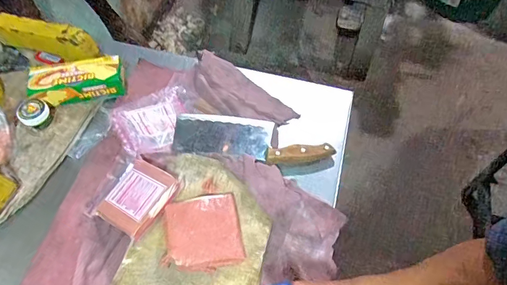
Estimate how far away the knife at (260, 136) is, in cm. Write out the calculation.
Opposite edges: (174, 129), (336, 152)
Actual size parallel to the image plane ≈ 28.6 cm
Size in pixels = √((336 - 174)² + (152 - 129)²) = 164 px
Focal length ≈ 400 px
Depth = focal length × actual size / size in pixels = 400 × 28.6 / 164 = 69.8 cm
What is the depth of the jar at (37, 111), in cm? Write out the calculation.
Opposite edges: (15, 113), (53, 113)
Actual size parallel to the image plane ≈ 6.5 cm
Size in pixels = 53 - 15 = 38 px
Depth = focal length × actual size / size in pixels = 400 × 6.5 / 38 = 68.4 cm
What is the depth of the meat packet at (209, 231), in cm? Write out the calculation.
Opposite edges: (165, 232), (241, 232)
Actual size parallel to the image plane ≈ 10.7 cm
Size in pixels = 241 - 165 = 76 px
Depth = focal length × actual size / size in pixels = 400 × 10.7 / 76 = 56.3 cm
